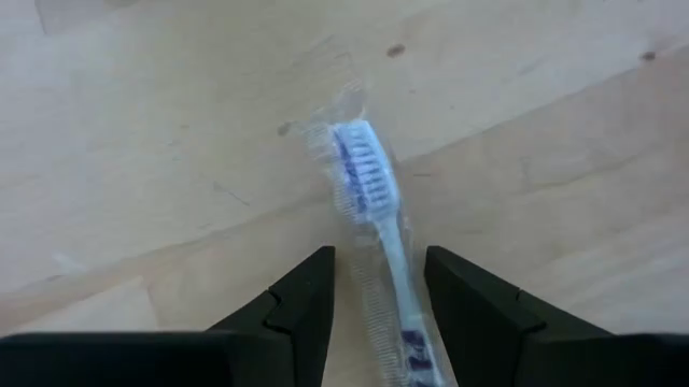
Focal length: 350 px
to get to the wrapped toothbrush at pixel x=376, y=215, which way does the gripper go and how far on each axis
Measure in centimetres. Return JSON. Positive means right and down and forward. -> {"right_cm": -0.1, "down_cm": -1.4, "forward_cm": 0.0}
